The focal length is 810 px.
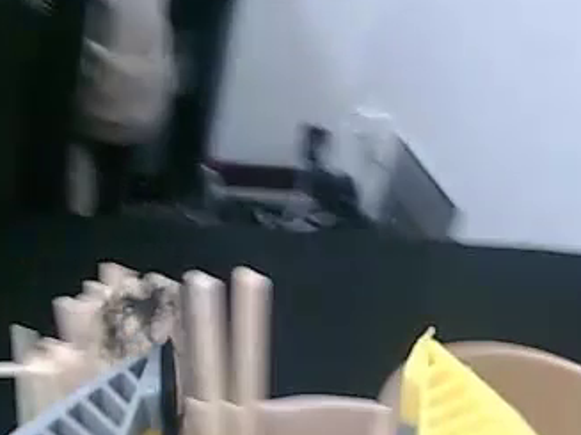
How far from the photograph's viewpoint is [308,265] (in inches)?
20.46

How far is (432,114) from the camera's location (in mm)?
1321

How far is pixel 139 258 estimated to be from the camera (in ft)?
1.598

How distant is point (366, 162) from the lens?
144.0 cm

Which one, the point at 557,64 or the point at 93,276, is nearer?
the point at 93,276

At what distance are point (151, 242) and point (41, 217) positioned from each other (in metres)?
0.071

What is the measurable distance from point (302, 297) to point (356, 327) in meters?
0.037

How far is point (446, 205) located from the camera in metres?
1.243

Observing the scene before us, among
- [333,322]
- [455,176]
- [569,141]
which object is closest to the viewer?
[333,322]

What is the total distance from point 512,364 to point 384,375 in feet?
0.838

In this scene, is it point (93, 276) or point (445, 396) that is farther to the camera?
point (93, 276)

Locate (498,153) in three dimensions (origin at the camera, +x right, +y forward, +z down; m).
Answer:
(0.291, 1.172, -0.090)

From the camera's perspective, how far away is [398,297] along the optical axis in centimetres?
51.5

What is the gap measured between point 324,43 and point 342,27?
43 millimetres

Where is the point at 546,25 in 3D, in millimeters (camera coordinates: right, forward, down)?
(327, 1078, -247)

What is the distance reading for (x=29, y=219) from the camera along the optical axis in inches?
19.35

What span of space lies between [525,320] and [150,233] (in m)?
0.243

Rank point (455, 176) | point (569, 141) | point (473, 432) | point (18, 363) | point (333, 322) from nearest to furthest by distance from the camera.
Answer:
point (473, 432) → point (18, 363) → point (333, 322) → point (569, 141) → point (455, 176)

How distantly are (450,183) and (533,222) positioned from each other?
196mm

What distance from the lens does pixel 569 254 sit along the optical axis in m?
0.600

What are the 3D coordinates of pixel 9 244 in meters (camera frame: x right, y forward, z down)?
(-0.167, 0.468, 0.016)

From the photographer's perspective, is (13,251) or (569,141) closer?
(13,251)

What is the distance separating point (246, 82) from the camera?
4.988 feet
